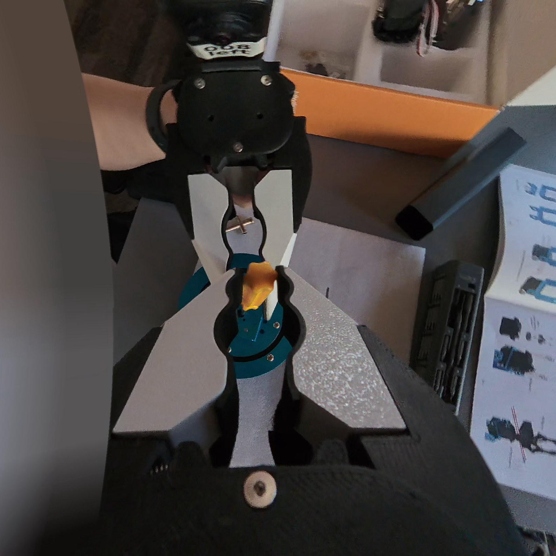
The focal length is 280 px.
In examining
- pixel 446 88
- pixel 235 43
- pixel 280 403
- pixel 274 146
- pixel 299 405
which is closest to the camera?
pixel 299 405

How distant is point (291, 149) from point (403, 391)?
6.33 inches

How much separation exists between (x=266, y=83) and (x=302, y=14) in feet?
1.084

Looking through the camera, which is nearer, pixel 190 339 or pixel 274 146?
pixel 190 339

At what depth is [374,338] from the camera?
0.297 feet

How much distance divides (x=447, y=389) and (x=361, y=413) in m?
0.292

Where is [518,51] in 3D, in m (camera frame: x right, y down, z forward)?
(0.271, -0.253, 0.348)

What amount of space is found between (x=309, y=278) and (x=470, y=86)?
295 mm

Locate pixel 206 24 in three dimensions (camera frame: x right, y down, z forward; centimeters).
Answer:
(-2.8, -9.7, 11.3)

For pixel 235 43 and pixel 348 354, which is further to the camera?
pixel 235 43

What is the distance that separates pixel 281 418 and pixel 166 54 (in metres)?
1.675

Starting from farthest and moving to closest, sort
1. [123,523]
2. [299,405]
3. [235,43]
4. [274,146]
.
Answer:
[274,146], [235,43], [299,405], [123,523]

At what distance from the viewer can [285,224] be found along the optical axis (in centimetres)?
18.8

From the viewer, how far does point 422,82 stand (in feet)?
1.277

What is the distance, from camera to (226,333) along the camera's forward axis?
0.326 feet

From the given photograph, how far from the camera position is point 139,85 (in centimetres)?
130.2

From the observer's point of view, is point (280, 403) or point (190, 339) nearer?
point (190, 339)

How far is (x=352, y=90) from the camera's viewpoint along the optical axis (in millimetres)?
341

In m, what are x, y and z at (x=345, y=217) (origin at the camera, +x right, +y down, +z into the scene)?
(0.090, -0.078, 0.385)

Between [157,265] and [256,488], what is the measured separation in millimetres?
339

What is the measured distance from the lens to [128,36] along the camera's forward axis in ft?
4.495

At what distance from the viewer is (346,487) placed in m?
0.049

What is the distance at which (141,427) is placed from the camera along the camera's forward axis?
0.061 metres
